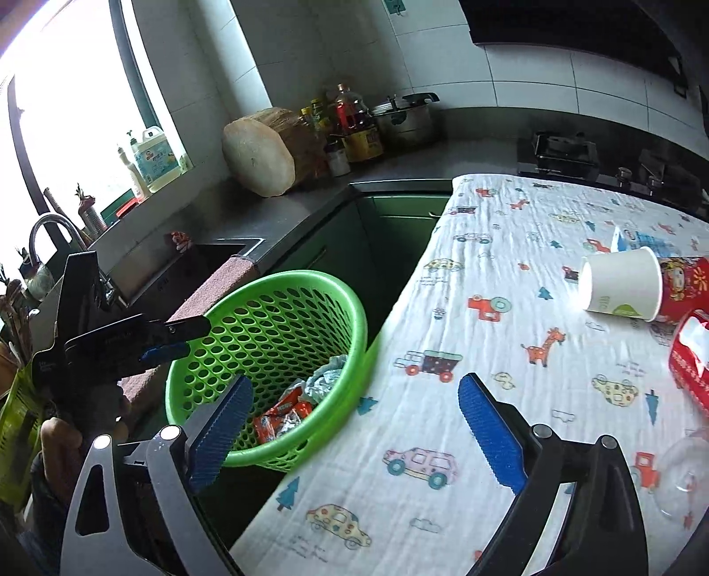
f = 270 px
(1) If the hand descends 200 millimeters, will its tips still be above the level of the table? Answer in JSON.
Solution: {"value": false}
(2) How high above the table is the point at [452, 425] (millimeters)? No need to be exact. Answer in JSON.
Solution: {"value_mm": 0}
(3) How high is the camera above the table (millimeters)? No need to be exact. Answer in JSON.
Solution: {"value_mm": 199}
